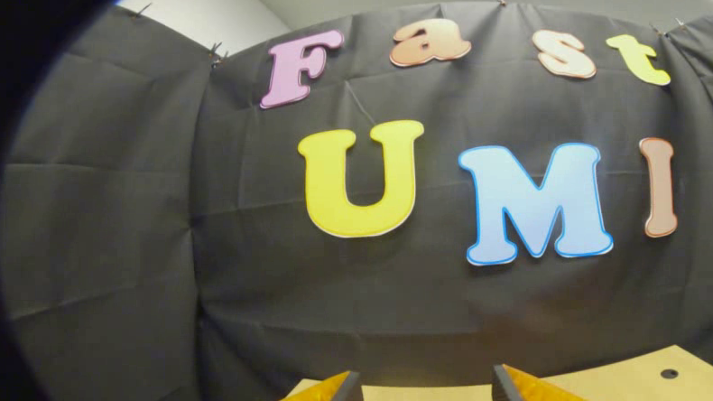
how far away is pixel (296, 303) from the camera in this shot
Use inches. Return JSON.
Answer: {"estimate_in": 17.1}
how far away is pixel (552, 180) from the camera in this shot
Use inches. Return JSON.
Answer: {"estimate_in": 13.5}
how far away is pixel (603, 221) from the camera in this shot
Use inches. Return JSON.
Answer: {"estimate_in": 12.2}
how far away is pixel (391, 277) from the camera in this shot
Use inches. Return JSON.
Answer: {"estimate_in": 15.7}
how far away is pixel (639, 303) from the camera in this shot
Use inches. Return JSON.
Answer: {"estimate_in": 10.5}
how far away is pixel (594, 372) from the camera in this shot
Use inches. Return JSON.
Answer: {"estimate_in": 10.1}
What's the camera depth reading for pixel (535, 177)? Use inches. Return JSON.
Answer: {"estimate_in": 13.9}
